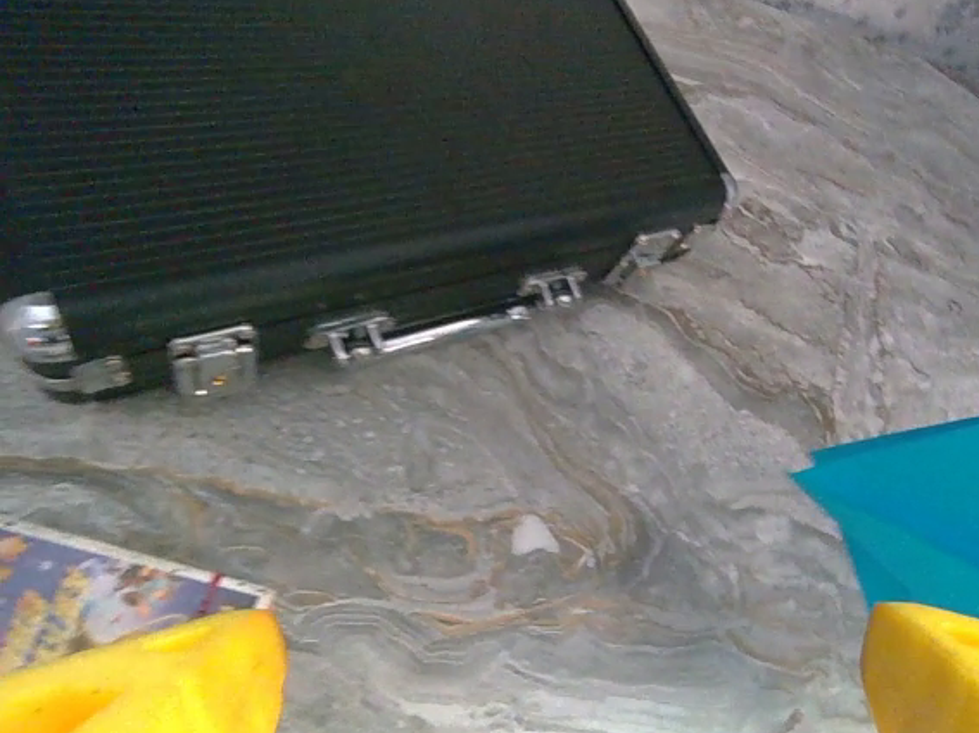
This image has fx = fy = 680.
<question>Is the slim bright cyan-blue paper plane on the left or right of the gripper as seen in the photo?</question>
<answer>right</answer>
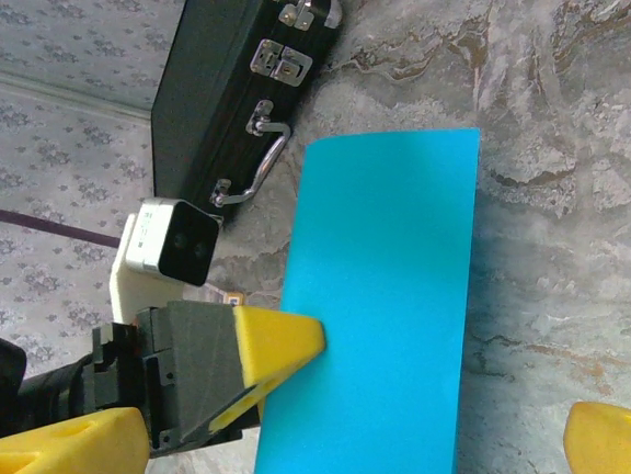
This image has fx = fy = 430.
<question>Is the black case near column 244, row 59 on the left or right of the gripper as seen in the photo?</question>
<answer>left</answer>
